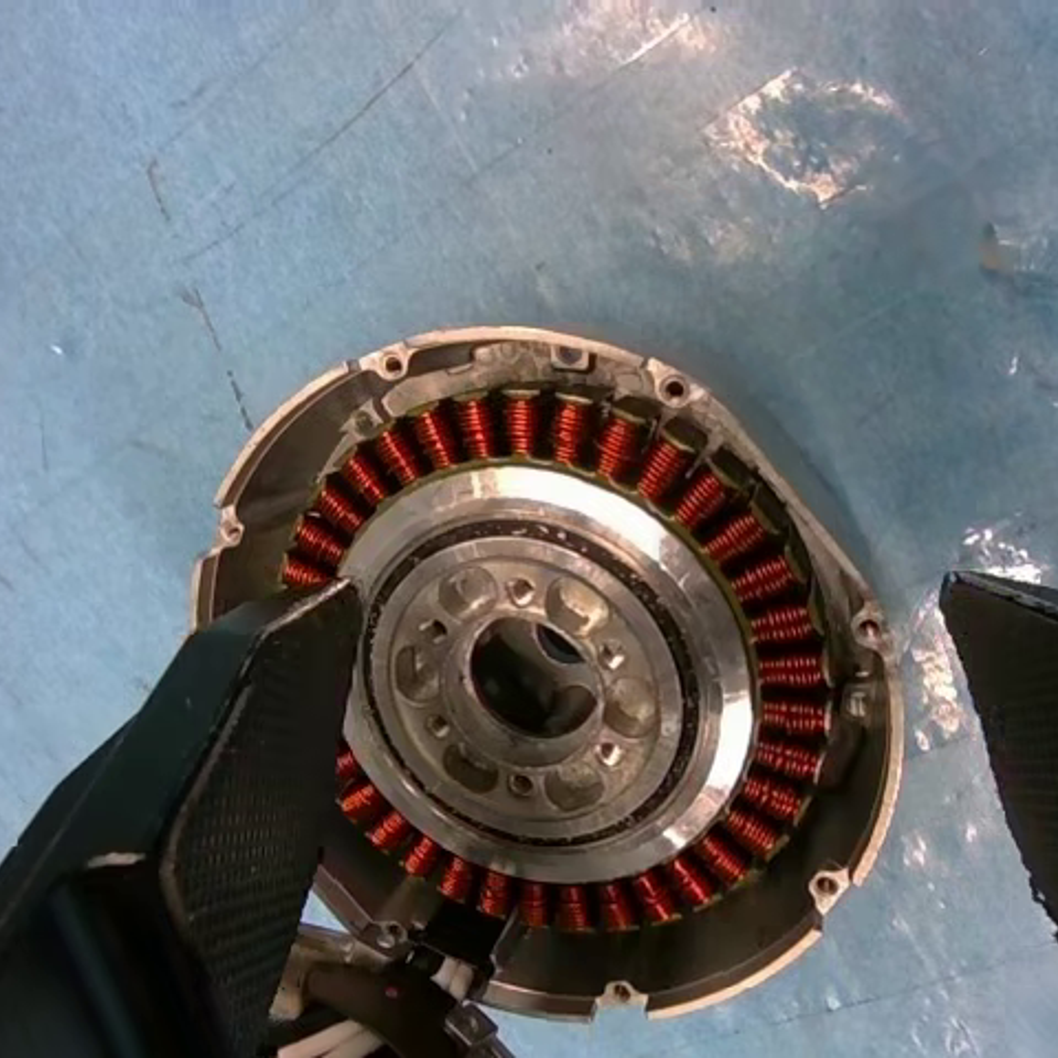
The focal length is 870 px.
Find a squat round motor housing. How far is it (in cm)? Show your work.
Pixel: (618, 750)
Endpoints: (418, 338), (716, 999)
Apparent size = √((716 - 418)² + (999 - 338)²) = 725 px
True size ≈ 9.5 cm
Distance from the camera = focal length · true size / apparent size = 870 · 9.5 / 725 = 11.4 cm
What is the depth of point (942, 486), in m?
0.119
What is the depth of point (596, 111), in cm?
11.8
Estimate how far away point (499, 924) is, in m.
0.123
